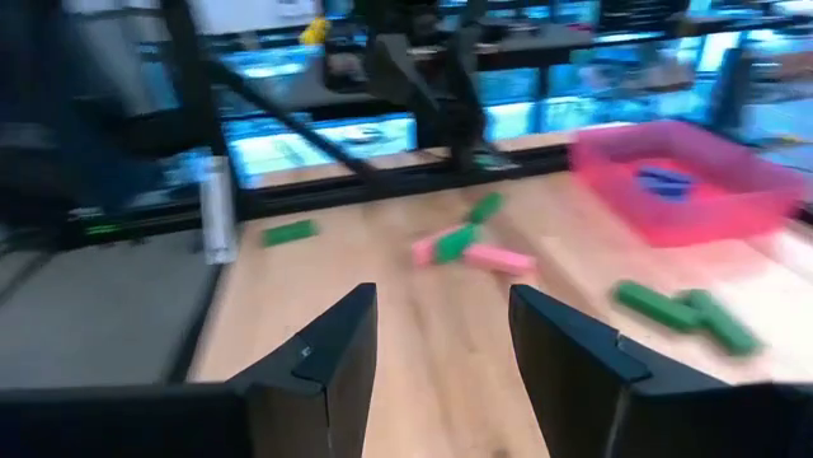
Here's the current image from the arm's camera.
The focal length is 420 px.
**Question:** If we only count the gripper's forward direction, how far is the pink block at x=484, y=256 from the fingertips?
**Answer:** 13.7 inches

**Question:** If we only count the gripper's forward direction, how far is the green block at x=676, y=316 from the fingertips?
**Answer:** 9.2 inches

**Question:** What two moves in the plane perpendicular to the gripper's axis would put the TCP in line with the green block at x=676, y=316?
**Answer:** 9.1 inches to the right and 6.1 inches down

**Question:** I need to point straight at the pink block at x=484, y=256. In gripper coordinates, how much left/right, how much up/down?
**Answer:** 2.7 inches to the right and 5.7 inches down

